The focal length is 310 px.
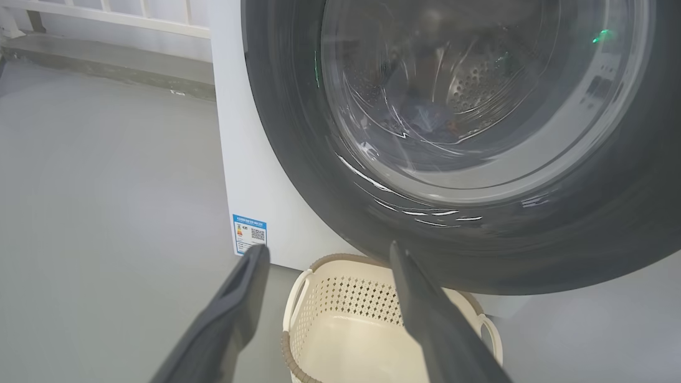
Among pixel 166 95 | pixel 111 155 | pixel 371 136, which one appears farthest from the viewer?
pixel 166 95

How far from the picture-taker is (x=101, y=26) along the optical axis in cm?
120.5

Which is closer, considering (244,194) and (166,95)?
(244,194)

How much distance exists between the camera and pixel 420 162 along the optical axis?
0.421 metres

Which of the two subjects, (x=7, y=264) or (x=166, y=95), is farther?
(x=166, y=95)

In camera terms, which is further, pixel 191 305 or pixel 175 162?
pixel 175 162

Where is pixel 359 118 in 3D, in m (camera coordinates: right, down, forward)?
(0.027, -0.098, 0.412)

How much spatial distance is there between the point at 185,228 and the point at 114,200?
200mm

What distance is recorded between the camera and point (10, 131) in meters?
0.840

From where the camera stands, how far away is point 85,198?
690 mm

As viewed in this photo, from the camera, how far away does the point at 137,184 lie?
74.8 cm

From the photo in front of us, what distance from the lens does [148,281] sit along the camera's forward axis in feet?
1.816

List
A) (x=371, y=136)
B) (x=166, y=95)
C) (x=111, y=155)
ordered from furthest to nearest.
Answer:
(x=166, y=95) → (x=111, y=155) → (x=371, y=136)

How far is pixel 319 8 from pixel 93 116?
3.211 feet

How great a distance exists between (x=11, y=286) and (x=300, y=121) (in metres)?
0.604

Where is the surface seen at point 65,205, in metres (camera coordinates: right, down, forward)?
(-0.629, 0.032, 0.665)

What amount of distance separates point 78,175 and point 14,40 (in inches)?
41.80

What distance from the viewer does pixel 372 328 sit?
0.547 m

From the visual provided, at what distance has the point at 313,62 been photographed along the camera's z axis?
36.7 centimetres

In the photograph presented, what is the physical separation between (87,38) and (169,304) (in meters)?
1.369

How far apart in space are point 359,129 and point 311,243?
23.3 cm

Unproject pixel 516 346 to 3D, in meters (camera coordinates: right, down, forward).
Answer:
(0.330, 0.291, 0.549)

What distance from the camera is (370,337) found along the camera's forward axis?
53.3 centimetres
